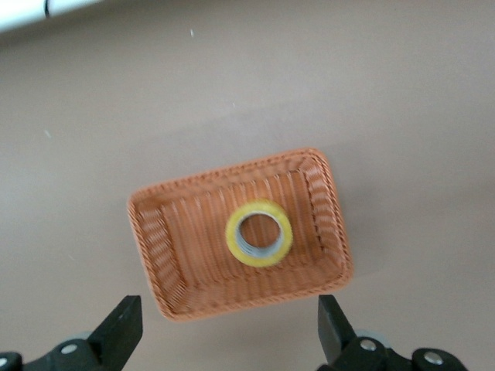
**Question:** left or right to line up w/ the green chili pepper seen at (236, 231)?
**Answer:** Not in view

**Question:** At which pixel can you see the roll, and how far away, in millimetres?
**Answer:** (260, 232), 557 mm

